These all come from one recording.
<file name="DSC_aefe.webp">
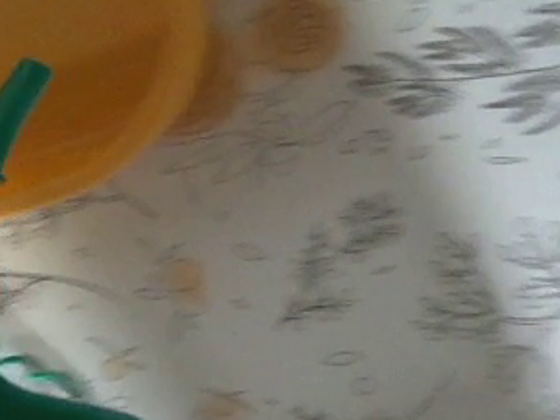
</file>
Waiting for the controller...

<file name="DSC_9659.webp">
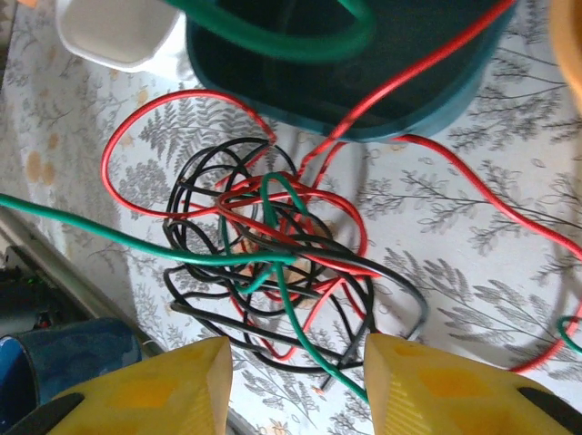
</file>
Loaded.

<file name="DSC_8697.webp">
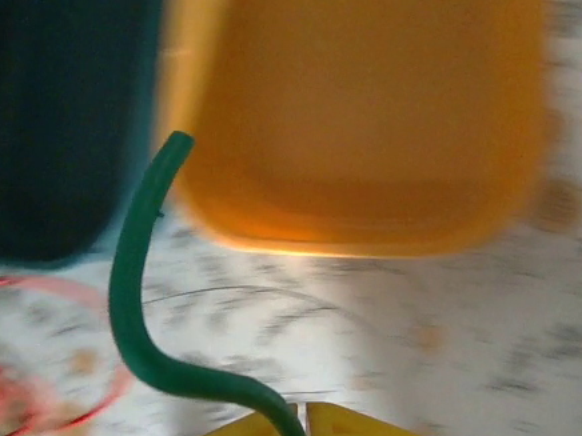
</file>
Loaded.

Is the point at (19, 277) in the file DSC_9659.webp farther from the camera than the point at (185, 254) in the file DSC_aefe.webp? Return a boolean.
True
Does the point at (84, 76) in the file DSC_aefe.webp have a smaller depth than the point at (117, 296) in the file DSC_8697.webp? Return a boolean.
False
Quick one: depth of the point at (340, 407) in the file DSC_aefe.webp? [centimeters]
Around 25.0cm.
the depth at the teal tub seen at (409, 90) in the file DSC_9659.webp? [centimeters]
Around 19.6cm.
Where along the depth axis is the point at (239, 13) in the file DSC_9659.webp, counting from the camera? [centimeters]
Around 21.9cm.
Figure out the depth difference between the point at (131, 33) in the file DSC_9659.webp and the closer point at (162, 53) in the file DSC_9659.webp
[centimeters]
Around 10.2cm.
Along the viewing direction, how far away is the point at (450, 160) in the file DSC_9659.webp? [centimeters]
Around 17.7cm.
